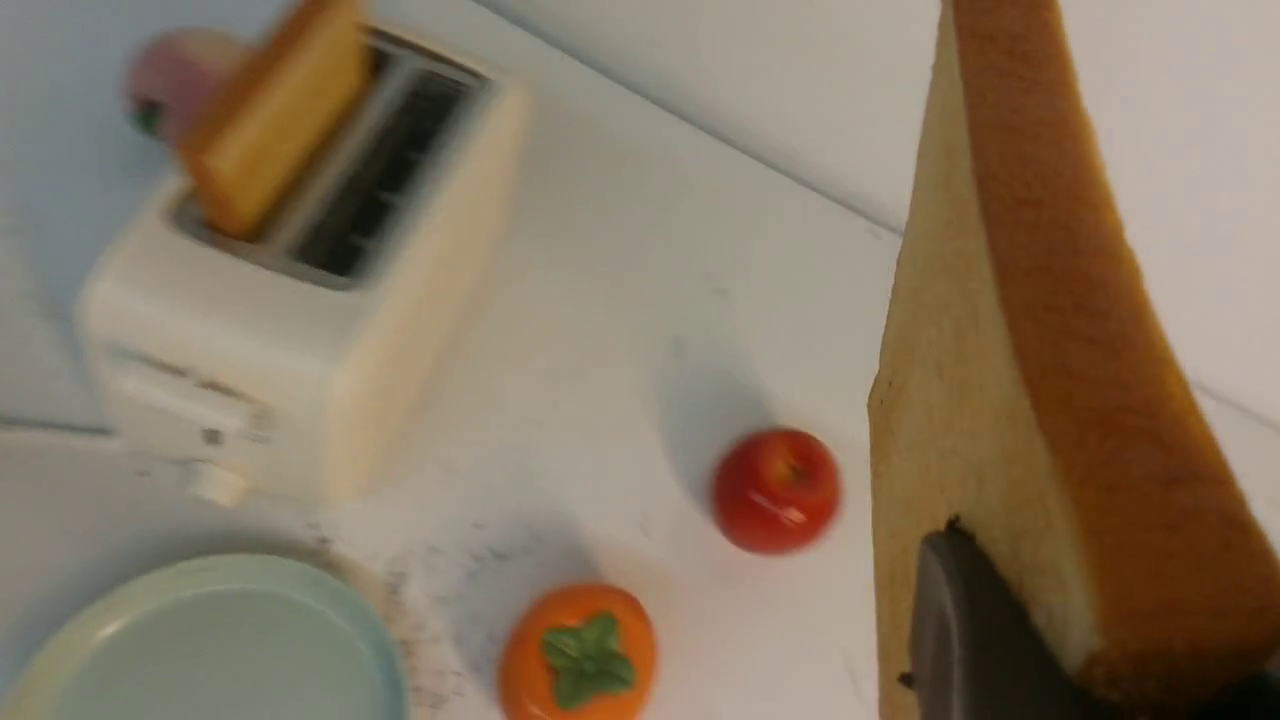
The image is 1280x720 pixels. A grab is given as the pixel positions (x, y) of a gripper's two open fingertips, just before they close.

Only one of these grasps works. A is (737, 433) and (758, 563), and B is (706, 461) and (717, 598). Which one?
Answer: A

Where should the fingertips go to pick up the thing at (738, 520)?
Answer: [[717, 444], [826, 551]]

